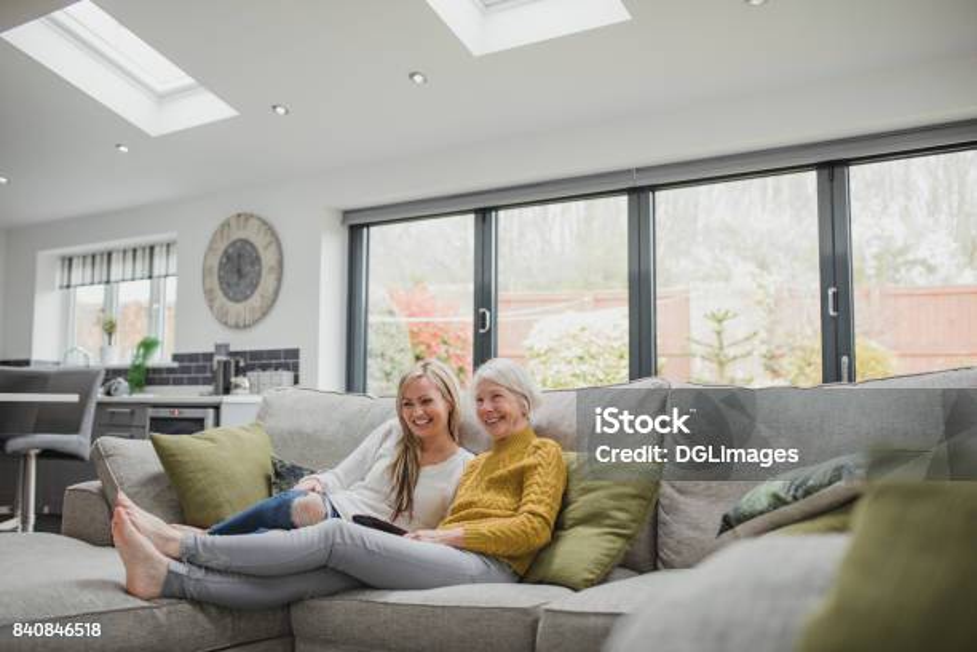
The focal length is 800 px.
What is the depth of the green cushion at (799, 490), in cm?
182.4
